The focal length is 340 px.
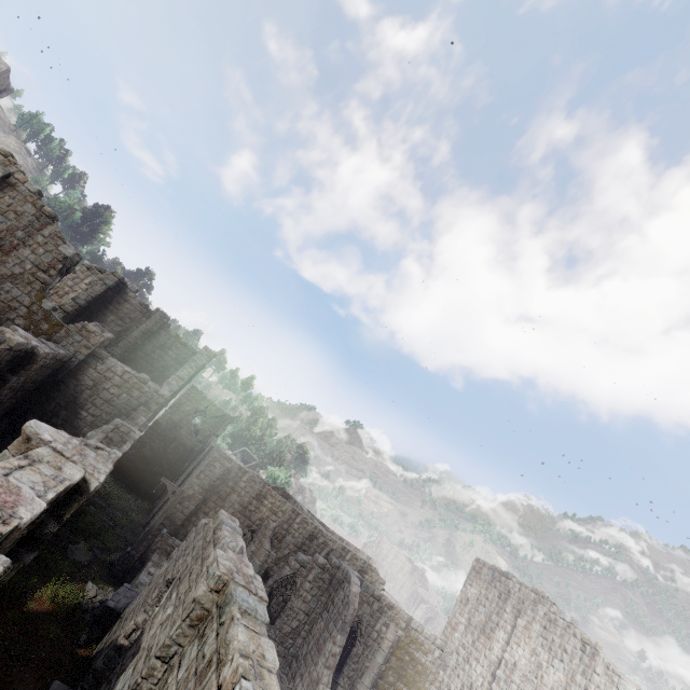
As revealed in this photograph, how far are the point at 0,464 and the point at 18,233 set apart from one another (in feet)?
68.1

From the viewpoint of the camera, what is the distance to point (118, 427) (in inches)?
611

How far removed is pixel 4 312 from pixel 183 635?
19908mm

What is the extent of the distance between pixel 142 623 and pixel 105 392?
12597mm

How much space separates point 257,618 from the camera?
6.14 m

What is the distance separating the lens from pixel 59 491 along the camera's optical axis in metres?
4.89

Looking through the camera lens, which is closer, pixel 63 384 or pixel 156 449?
pixel 63 384

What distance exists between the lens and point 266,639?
5586 mm

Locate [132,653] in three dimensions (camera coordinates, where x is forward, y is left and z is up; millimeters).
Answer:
(8812, 5439, -7890)

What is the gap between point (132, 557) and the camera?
1791 cm

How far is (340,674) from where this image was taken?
68.7 ft

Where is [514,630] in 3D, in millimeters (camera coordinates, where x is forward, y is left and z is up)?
(20875, -10274, -17254)

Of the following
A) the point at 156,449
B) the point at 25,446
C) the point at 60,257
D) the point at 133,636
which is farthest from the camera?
the point at 156,449

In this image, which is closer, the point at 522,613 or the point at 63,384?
the point at 63,384

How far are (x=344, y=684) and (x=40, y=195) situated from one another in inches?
1319

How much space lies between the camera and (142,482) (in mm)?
33250

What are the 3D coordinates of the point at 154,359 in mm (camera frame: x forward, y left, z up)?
(28812, 15892, -1216)

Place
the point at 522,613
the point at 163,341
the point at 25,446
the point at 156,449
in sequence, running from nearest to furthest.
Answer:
the point at 25,446, the point at 522,613, the point at 163,341, the point at 156,449

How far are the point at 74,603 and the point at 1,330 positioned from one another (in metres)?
10.5

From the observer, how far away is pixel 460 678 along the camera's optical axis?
2177 cm

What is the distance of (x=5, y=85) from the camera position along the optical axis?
40.7 m

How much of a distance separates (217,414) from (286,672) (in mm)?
27522

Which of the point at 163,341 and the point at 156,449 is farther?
the point at 156,449
